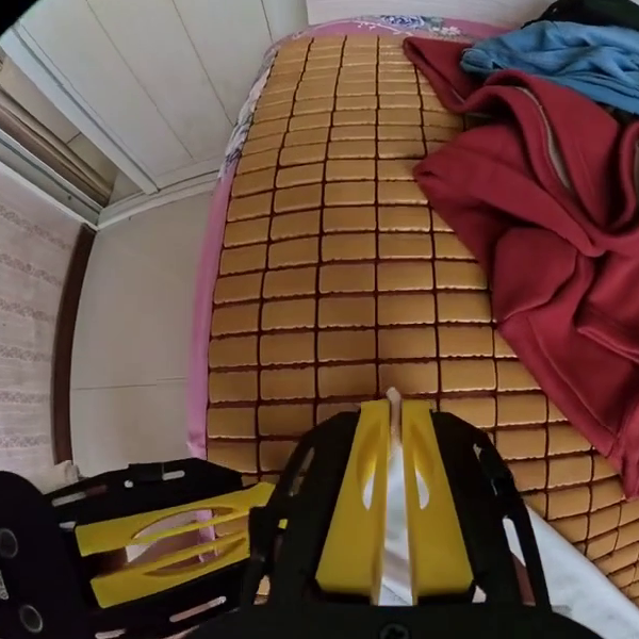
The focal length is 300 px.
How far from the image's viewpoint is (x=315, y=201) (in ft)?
0.828

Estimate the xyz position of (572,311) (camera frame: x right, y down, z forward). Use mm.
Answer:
(182, -18, 168)

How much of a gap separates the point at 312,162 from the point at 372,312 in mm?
159

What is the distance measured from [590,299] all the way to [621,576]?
26.0cm

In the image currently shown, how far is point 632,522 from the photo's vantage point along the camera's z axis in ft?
0.366

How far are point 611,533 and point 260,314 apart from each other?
34.6cm

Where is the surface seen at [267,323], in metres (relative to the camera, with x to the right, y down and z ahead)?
(-0.039, 0.002, 0.228)

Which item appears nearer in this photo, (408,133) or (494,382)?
(494,382)

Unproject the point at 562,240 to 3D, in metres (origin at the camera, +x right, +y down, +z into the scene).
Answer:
(0.174, -0.073, 0.174)

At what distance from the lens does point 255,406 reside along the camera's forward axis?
0.212 metres

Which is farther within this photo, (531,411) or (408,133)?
(408,133)

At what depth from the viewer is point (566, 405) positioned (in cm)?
15.8

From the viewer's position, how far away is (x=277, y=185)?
26.7 centimetres

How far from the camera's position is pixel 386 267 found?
22.0 centimetres

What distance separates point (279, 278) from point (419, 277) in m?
0.106

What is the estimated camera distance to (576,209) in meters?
0.167

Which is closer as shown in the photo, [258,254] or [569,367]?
[569,367]

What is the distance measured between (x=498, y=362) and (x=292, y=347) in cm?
14.9

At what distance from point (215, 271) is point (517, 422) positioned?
0.877ft

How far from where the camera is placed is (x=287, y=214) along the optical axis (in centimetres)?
25.5

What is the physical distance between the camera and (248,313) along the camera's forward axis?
235 millimetres
